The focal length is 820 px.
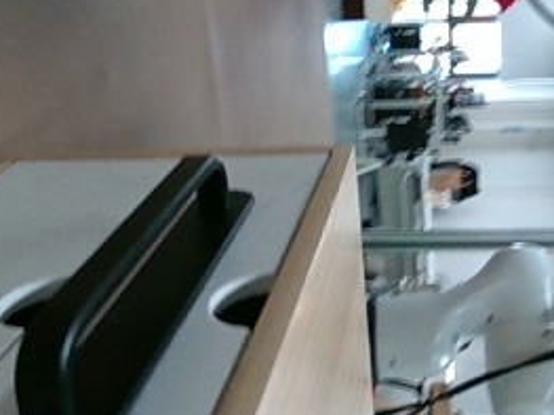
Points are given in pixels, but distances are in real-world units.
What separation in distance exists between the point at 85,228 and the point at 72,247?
0.056 ft

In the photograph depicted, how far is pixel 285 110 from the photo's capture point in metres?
1.26

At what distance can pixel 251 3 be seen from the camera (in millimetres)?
1056

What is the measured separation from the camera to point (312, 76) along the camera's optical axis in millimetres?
1491

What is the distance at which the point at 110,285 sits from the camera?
0.25 m

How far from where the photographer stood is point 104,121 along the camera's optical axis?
0.63 metres

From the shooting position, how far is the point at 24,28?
0.52 meters

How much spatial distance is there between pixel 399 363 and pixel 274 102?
41.3 centimetres

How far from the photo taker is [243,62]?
40.18 inches

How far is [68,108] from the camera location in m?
0.57

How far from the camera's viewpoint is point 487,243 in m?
1.62

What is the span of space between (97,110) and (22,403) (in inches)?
16.37

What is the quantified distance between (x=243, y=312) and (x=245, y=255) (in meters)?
0.03

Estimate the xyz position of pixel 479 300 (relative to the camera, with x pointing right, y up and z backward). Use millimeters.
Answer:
(262, -119, -1046)

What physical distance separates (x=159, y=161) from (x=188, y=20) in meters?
0.39

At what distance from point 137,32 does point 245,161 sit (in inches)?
12.02

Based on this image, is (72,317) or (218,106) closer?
(72,317)

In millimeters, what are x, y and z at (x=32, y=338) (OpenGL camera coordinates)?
(-65, -34, -229)

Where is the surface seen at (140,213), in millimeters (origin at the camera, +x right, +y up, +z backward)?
(-48, -2, -297)
